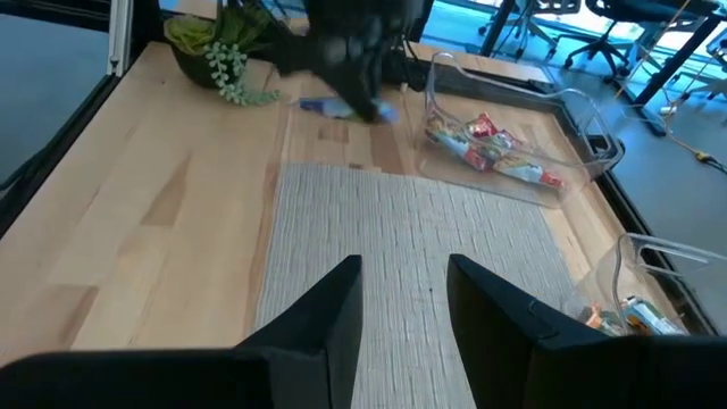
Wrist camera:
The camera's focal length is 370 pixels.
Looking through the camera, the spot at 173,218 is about 378 mm away.
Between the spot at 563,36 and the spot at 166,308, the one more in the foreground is the spot at 166,308.
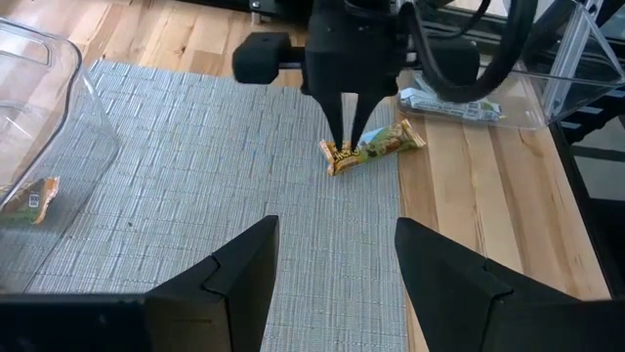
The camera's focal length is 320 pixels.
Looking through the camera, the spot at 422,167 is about 370 mm away.
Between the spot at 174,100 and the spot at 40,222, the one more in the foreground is the spot at 40,222.
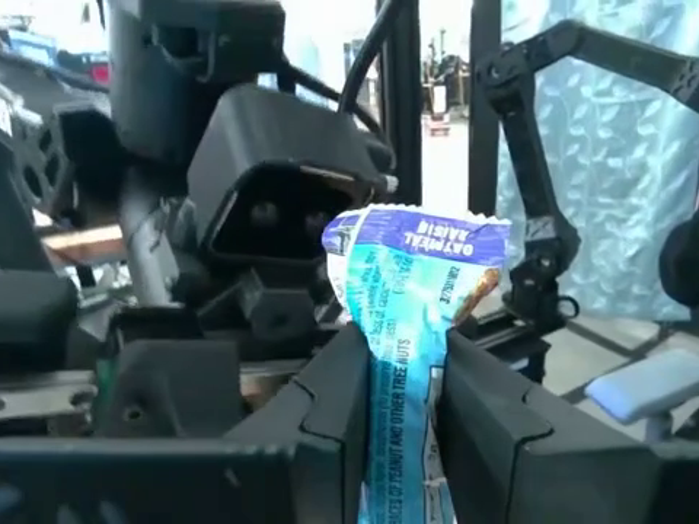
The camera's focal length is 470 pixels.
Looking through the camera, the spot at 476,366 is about 82 mm away.
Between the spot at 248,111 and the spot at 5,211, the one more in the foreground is the spot at 248,111.
